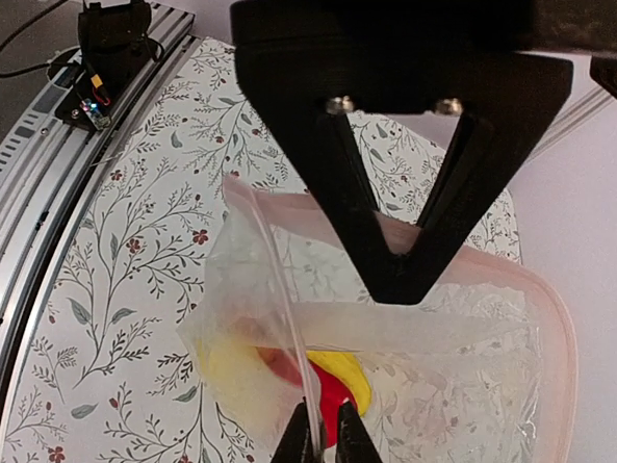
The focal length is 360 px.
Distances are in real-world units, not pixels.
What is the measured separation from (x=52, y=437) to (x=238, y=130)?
1.429ft

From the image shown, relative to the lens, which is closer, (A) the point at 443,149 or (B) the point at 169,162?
(B) the point at 169,162

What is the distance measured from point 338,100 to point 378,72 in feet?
0.033

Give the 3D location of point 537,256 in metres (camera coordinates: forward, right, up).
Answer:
(0.586, 0.441, -0.048)

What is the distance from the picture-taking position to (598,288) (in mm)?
435

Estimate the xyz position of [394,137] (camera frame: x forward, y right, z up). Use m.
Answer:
(0.602, 0.152, 0.166)

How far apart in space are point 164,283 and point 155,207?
90 millimetres

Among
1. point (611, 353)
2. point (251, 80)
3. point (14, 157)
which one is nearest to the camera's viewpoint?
point (251, 80)

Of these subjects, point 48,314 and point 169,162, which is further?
point 169,162

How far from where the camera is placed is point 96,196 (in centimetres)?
35.7

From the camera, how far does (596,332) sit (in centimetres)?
41.3

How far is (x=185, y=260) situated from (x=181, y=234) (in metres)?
0.031

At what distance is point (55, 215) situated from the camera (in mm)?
327

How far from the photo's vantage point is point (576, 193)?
52.9 cm

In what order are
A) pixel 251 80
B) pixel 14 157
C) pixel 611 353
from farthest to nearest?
pixel 611 353 > pixel 14 157 > pixel 251 80

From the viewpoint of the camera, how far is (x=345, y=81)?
61mm

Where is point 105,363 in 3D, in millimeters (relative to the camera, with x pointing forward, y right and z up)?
(293, -200, -129)

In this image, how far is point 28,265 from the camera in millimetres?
294

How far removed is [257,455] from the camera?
1.025ft

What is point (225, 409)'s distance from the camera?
1.058 feet

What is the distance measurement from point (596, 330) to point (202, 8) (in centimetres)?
86.0

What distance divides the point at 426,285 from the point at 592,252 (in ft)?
1.895

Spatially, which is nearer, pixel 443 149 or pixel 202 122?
pixel 202 122
